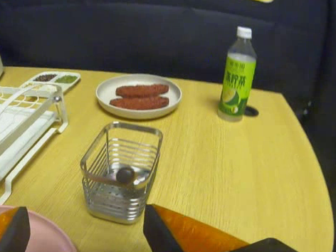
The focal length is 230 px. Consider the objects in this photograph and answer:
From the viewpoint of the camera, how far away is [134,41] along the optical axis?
26.58 inches

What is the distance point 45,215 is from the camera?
25.2 cm

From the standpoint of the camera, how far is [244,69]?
41.7 cm

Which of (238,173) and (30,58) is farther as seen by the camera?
(30,58)

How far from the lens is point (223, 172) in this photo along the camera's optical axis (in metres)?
0.362

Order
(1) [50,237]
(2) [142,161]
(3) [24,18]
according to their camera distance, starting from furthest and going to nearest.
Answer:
1. (3) [24,18]
2. (2) [142,161]
3. (1) [50,237]

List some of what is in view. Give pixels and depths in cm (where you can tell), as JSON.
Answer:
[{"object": "light wooden table", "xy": [252, 179], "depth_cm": 35.2}, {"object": "small silver wire basket", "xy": [122, 170]}]

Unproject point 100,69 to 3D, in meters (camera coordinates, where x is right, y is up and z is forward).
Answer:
(-0.219, 0.219, 0.734)

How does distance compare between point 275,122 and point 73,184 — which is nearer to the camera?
point 73,184

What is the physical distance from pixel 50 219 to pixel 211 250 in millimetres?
239

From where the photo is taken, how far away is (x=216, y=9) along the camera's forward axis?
613 mm

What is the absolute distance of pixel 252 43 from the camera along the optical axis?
678mm

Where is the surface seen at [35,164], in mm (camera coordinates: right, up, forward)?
(-209, -76, 327)

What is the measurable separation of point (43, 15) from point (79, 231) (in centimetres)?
74.3

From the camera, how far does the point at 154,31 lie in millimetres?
656

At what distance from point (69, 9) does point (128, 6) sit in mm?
193

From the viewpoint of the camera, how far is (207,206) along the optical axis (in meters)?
0.303

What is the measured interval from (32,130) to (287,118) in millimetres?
564
